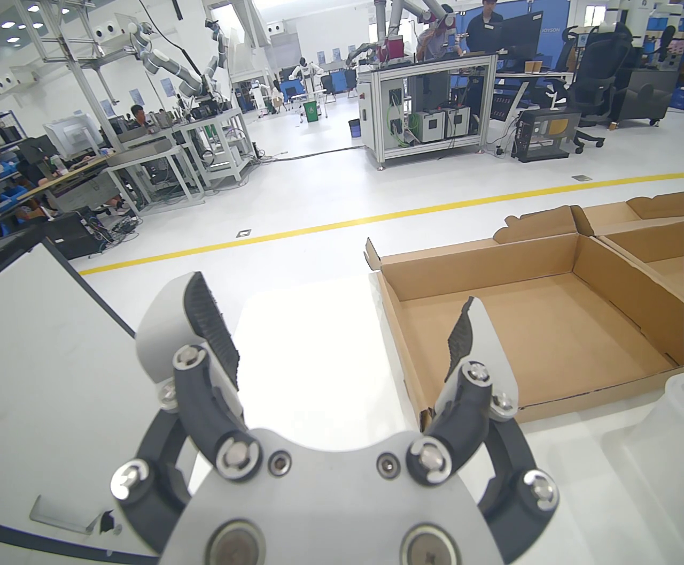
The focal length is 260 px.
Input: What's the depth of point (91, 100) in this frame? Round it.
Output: The depth of point (91, 100) is 285 centimeters.
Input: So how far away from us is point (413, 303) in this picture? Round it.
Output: Seen from the camera, point (413, 303) lies at a depth of 40 centimeters.
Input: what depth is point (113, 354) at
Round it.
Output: Point (113, 354) lies at roughly 48 centimeters from the camera.
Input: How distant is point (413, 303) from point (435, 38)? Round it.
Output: The estimated distance from point (413, 303) to point (435, 38) is 362 centimeters.
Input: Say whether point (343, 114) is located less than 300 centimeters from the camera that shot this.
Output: no
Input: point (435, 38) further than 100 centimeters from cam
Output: yes
